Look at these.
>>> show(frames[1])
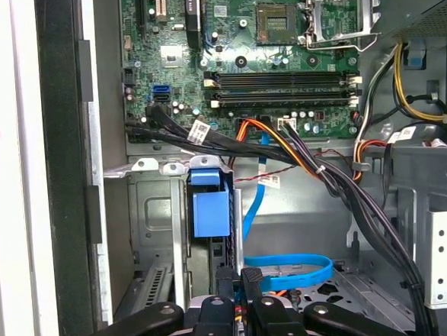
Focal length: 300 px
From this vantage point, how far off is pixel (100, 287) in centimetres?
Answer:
about 16.5 cm
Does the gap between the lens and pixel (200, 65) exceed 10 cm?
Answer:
yes
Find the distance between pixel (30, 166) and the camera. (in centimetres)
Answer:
about 32.0 cm
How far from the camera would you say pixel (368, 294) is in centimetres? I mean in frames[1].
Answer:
about 29.1 cm
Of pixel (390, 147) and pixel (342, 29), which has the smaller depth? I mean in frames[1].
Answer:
pixel (390, 147)
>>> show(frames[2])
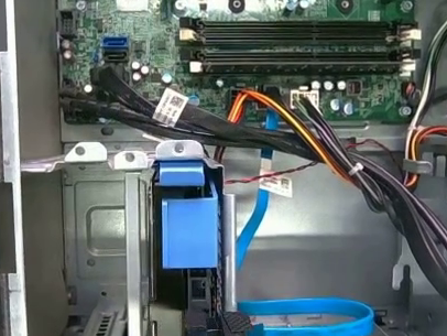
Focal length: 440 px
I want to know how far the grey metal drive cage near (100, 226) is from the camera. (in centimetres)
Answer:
about 31.1 cm
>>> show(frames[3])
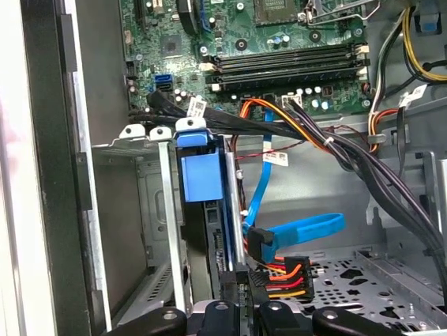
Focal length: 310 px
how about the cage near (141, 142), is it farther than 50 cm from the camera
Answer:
no
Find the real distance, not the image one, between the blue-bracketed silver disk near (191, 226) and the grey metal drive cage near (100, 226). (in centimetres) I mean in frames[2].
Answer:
about 16.8 cm
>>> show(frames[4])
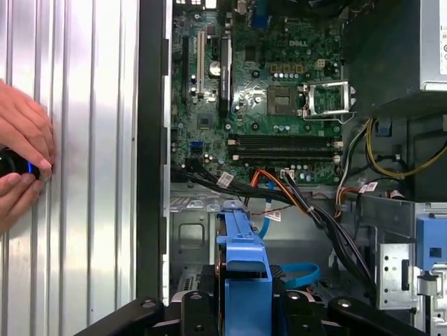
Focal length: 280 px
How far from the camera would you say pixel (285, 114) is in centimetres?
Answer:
about 39.4 cm
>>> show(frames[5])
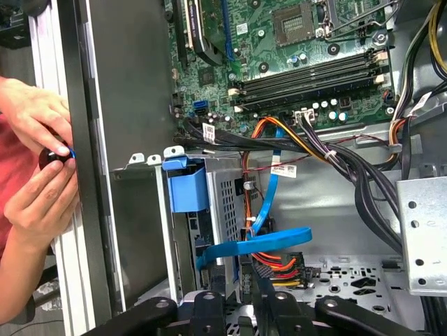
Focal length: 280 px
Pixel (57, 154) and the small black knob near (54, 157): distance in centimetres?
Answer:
about 0.7 cm
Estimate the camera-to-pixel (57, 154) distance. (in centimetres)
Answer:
about 40.3 cm
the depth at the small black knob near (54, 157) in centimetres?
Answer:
about 40.6 cm
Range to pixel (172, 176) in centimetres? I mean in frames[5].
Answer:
about 20.7 cm
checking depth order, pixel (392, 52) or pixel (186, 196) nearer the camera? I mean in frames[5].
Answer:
pixel (186, 196)
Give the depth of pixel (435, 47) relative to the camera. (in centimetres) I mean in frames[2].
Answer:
about 31.2 cm
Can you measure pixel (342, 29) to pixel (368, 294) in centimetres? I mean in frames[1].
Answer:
about 26.7 cm
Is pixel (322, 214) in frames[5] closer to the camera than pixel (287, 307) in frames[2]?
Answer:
no
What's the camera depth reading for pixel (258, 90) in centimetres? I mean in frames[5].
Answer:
about 31.1 cm
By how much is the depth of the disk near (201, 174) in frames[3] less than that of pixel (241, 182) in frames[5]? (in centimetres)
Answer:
9.0 cm
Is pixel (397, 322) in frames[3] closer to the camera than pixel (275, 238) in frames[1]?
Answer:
yes
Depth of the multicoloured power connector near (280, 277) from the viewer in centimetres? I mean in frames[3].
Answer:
about 17.7 cm
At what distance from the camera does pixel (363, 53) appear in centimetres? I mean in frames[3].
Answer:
about 30.3 cm
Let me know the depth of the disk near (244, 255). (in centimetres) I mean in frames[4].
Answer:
about 12.5 cm
